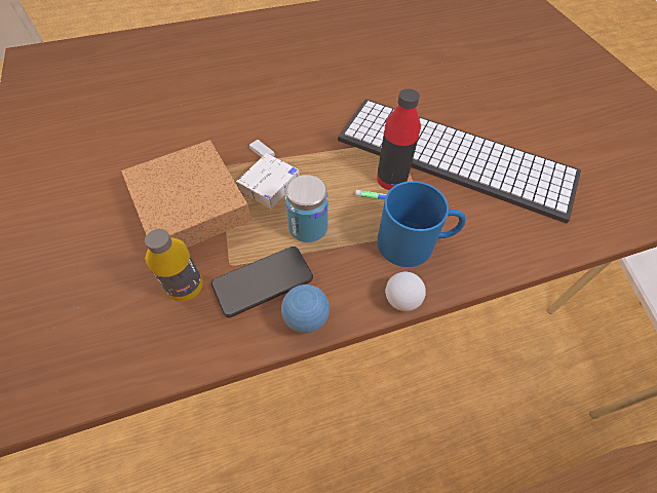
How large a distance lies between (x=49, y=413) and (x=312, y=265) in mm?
397

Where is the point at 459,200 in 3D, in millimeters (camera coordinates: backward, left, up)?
(-726, -231, 81)

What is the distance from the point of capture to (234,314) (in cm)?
59.4

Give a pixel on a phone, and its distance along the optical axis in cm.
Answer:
[261, 281], 62.1 cm

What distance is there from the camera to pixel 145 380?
1.795ft

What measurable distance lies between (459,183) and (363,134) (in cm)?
20.3

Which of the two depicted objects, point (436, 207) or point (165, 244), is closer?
point (165, 244)

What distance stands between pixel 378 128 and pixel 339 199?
184 mm

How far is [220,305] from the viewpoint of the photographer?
600 millimetres

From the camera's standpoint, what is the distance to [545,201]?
70.9cm

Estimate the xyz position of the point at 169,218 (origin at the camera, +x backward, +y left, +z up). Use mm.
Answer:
(-638, 246, 44)

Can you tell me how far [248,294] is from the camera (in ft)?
2.00

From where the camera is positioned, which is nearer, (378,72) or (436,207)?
(436,207)

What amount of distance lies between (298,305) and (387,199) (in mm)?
205

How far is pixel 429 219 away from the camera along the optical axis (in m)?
0.66

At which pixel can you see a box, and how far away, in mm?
[267,180], 710 mm

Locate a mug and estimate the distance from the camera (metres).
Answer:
(415, 214), 0.674 metres

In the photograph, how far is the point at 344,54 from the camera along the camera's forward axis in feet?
3.17

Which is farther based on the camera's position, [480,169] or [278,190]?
[480,169]

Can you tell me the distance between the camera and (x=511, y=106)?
87.1 centimetres

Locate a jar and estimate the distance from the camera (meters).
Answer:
(307, 207), 0.595 meters
